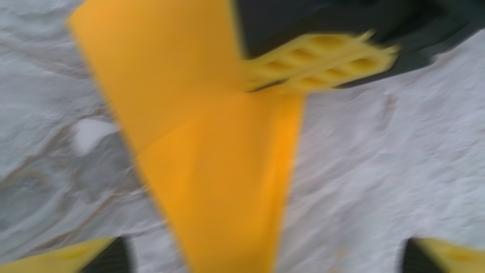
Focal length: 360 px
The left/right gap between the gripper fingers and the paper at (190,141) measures 35 millimeters to the left.
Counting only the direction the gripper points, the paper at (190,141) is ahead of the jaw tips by 79 millimeters.
